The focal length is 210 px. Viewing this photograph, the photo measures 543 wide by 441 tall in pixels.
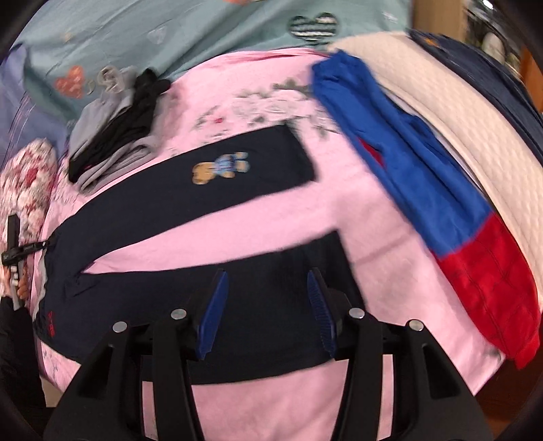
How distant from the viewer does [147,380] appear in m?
0.156

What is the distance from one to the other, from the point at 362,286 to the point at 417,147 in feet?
0.754

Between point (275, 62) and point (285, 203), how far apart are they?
38.1cm

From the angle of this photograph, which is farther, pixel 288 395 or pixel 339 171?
pixel 339 171

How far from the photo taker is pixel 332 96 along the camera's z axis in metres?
0.312

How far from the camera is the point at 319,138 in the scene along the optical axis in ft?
0.959

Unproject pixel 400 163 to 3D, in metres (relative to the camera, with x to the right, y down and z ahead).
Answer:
(0.189, -0.083, 0.248)

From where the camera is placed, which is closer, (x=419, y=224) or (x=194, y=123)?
(x=419, y=224)

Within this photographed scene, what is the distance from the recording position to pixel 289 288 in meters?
0.201

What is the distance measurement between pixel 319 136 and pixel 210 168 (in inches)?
6.74

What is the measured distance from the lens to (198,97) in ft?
1.245

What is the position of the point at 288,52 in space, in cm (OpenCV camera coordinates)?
(5.1, -42.0, 39.3)

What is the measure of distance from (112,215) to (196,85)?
13.38 inches

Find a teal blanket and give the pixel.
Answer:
[170,34]

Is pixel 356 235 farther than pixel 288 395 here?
Yes

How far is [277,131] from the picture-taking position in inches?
12.03

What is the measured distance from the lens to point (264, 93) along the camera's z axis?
0.354 m

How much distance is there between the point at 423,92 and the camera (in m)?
0.229
